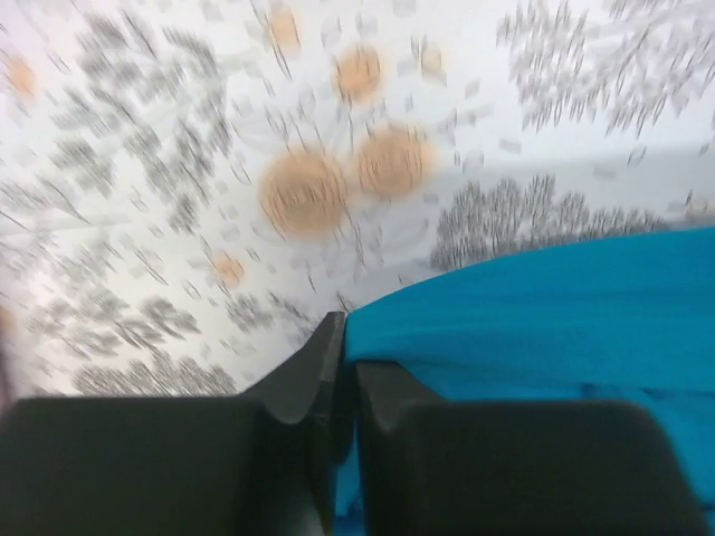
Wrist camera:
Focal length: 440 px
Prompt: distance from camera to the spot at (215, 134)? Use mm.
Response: 198 mm from the camera.

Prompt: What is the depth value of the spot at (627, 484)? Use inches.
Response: It's about 1.2 in away.

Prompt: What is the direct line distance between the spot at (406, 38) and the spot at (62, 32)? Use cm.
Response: About 16.3 cm, straight-line.

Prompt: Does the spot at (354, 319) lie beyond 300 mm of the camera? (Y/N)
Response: N.

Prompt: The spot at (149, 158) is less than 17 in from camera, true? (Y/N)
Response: Y.

